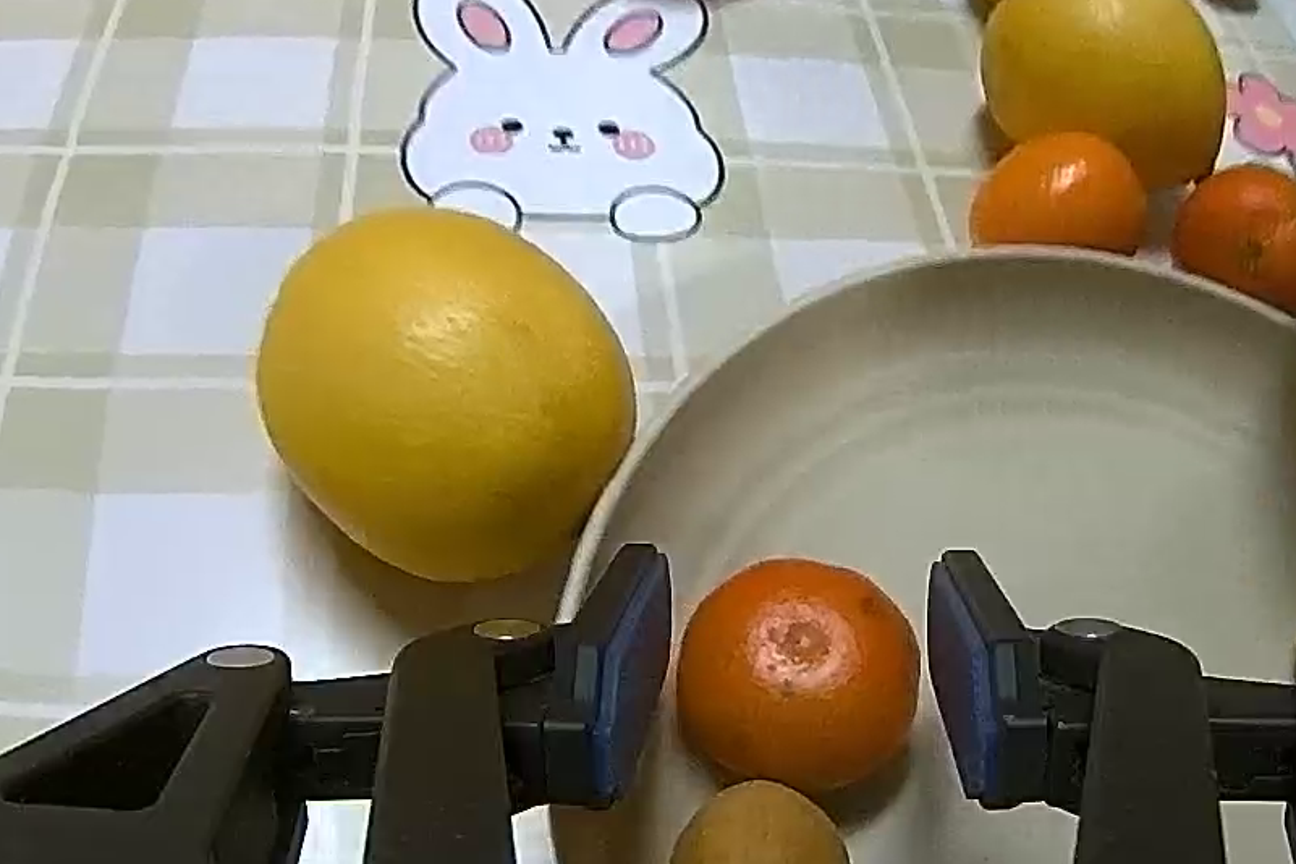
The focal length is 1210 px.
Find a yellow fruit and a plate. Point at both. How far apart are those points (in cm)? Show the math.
Yellow fruit: at (442, 381), depth ≈ 15.8 cm
Plate: at (1143, 447), depth ≈ 22.7 cm
Offset in the image plane ≈ 11.7 cm
Depth offset = 22.7 − 15.8 = 6.9 cm
Total distance = √(offset in the image plane² + depth offset²) = √(11.7² + 6.9²) = 13.6 cm
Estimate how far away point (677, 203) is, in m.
0.254
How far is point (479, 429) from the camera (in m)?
0.159
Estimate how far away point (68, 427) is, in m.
0.184
